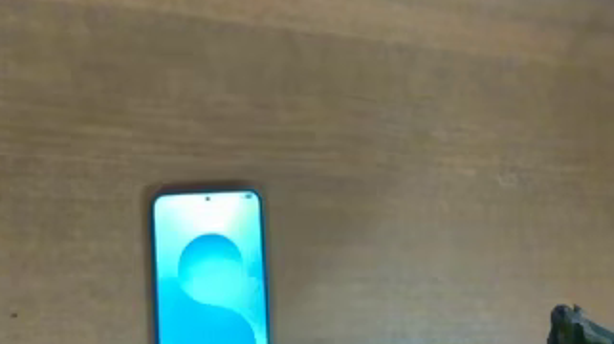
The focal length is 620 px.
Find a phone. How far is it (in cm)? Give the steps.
Position in the image: (209, 264)
Opposite edges: (155, 320), (267, 315)
Size in pixels = sqrt((267 - 155)^2 + (320 - 315)^2) = 112 px
Actual size ≈ 7.5 cm
Distance from the camera = focal length * actual size / size in pixels = 620 * 7.5 / 112 = 41.5 cm
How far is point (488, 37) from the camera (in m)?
0.527
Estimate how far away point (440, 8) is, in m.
0.514
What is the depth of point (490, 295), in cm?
49.0
